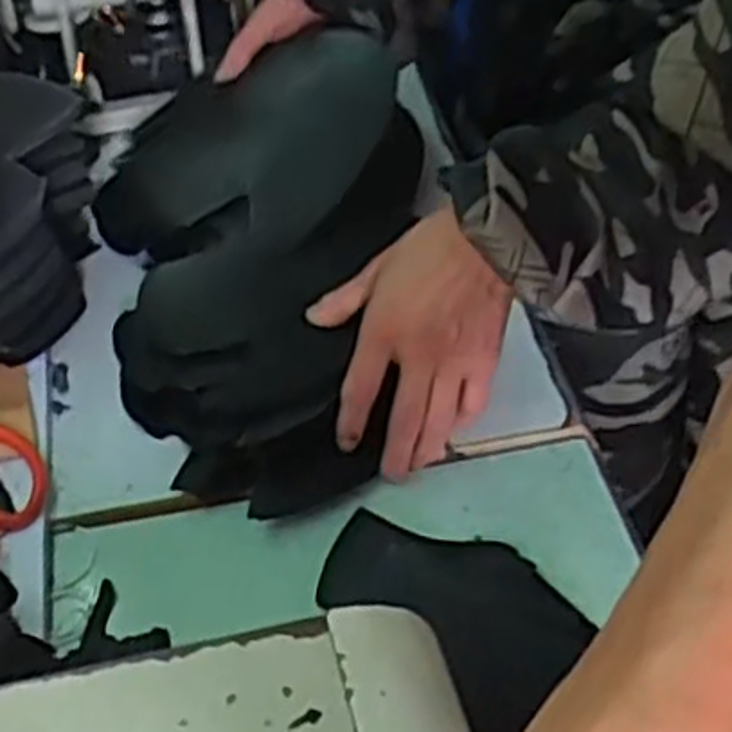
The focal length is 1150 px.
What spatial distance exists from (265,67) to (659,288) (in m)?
0.33

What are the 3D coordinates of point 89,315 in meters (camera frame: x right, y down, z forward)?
(-0.191, -0.035, 0.779)

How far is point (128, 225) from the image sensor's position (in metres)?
0.79

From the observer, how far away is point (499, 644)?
58.0cm

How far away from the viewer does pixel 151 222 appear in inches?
30.16

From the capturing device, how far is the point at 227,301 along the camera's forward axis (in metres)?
0.71

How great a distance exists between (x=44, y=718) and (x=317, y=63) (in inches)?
20.43

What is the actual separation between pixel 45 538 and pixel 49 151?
249mm

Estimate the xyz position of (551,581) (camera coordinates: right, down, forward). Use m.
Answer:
(0.099, 0.116, 0.623)

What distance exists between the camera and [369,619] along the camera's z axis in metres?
0.45

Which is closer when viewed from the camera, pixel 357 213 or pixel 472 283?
pixel 472 283

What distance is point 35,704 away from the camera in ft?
1.39

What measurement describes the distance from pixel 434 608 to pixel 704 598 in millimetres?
327

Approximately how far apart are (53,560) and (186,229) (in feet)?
0.78

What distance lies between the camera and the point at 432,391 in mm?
645

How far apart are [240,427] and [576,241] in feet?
0.70

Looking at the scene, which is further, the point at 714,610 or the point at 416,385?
the point at 416,385

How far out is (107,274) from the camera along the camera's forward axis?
81.7 centimetres

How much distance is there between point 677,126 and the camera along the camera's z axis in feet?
1.89

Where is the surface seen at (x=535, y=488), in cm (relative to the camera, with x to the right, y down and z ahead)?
(9.5, 7.0, 66.3)

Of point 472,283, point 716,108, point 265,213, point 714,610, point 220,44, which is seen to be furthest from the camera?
point 220,44

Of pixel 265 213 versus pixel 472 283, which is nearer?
pixel 472 283

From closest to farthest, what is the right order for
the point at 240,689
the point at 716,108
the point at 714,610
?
the point at 714,610
the point at 240,689
the point at 716,108
